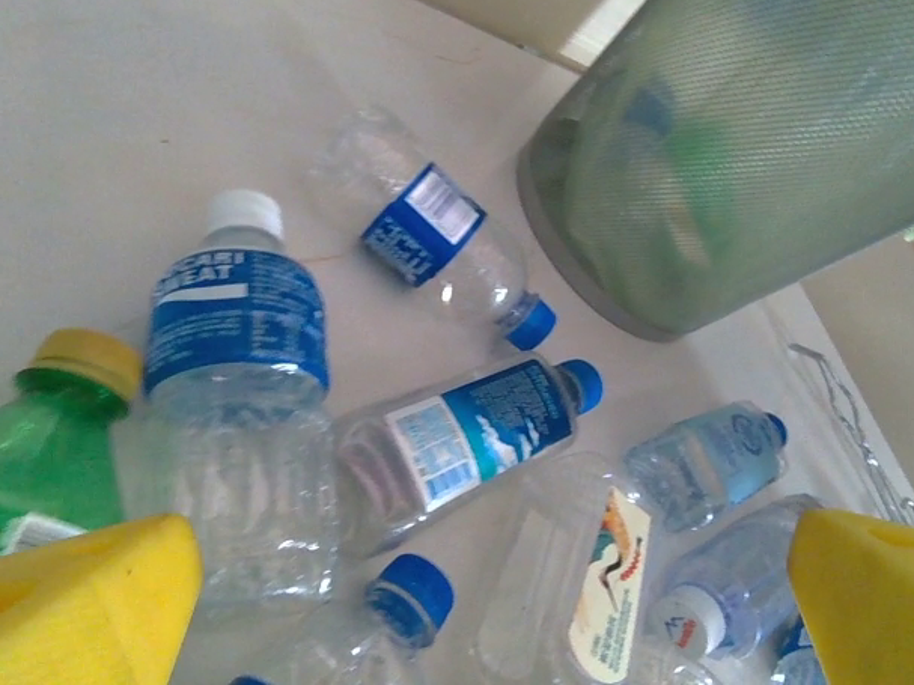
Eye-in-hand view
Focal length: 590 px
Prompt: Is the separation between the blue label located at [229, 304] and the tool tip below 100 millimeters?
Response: No

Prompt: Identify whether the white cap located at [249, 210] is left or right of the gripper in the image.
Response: Left

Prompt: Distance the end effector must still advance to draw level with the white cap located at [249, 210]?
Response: 166 millimeters

